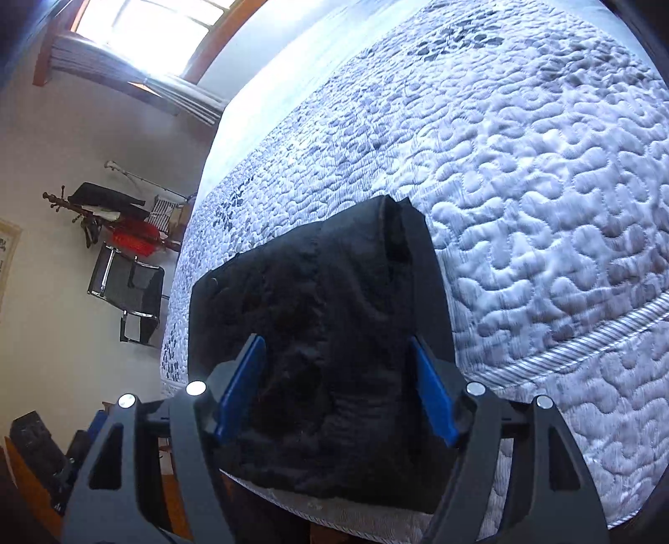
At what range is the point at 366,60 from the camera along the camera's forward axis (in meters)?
0.389

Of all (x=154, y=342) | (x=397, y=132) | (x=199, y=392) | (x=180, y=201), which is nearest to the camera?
(x=199, y=392)

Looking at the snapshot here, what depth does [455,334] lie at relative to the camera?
0.166 meters

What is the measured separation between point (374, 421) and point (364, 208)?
11.4cm

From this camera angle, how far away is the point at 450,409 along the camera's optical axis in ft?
0.223

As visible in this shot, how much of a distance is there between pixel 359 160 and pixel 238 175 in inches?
19.22

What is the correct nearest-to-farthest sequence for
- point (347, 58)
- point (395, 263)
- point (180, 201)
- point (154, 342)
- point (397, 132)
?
point (395, 263) → point (397, 132) → point (347, 58) → point (154, 342) → point (180, 201)

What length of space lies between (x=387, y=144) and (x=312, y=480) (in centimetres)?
30.9

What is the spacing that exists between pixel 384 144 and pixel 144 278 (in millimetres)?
2122

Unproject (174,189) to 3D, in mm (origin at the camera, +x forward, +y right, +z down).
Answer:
(2317, -1778, -936)

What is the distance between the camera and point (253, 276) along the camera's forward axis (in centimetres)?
18.1

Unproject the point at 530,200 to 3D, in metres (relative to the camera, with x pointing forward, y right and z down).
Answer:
(0.137, 0.137, -0.052)

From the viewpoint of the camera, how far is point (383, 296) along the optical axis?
0.122m

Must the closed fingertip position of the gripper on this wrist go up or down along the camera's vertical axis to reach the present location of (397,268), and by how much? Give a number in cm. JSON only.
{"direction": "up", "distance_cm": 4.0}

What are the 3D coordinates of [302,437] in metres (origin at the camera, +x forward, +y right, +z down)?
(0.128, -0.020, 0.095)

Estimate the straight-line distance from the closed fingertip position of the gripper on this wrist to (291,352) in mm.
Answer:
35

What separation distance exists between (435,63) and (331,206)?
26.1 cm

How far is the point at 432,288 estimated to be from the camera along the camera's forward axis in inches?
5.76

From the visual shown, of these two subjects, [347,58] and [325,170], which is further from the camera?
[347,58]

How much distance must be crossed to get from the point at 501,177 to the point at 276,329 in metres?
0.197

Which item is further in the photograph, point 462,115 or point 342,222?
point 462,115

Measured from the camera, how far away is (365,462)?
100 millimetres

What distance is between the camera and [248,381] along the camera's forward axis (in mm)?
93

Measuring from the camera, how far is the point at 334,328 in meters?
0.133

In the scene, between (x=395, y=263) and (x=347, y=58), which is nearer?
(x=395, y=263)

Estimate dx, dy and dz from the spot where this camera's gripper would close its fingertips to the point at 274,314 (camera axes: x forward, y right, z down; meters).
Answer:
(0.033, -0.042, -0.010)

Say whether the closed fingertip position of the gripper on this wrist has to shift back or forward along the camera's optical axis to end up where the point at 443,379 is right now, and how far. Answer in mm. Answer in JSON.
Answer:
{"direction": "back", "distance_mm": 48}
